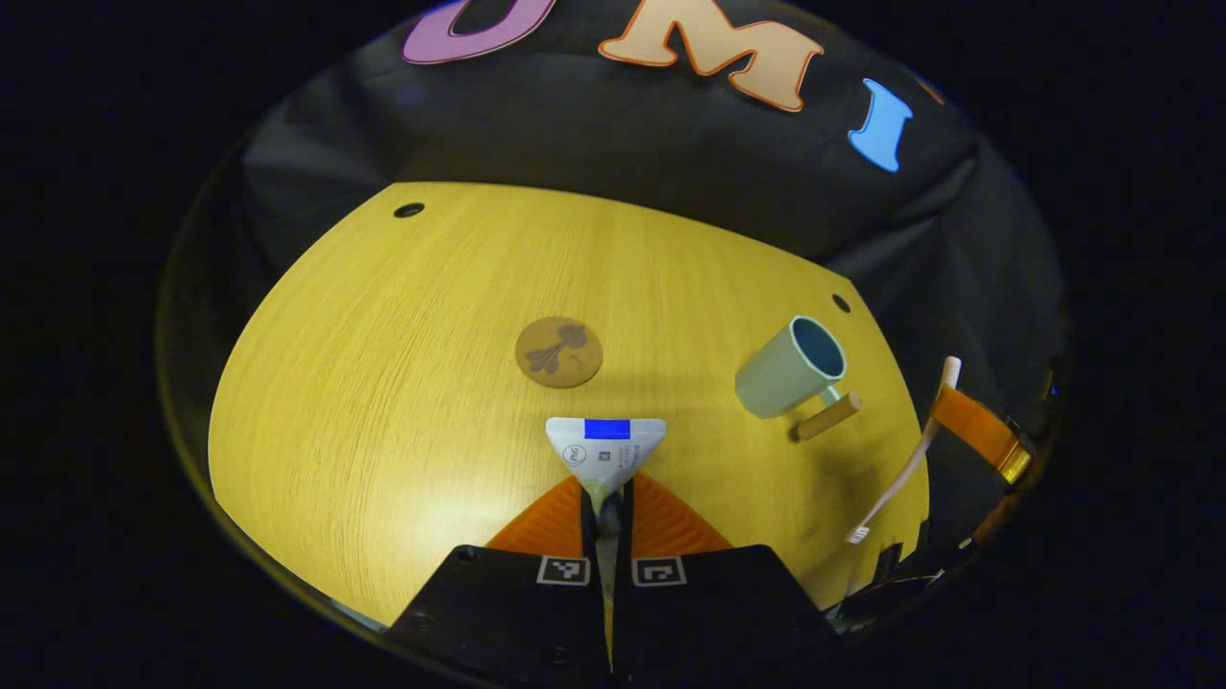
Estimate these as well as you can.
With the white toothpaste tube as reference, camera depth of the coaster near (559, 355): farther.
From the camera's view, relative to the white toothpaste tube, the cup is on the right.
the depth move for the white toothpaste tube to reach the cup, relative to the camera, is farther
If the cup were picked up and set down at the coaster near (559, 355), it would have traveled across the image to the left.
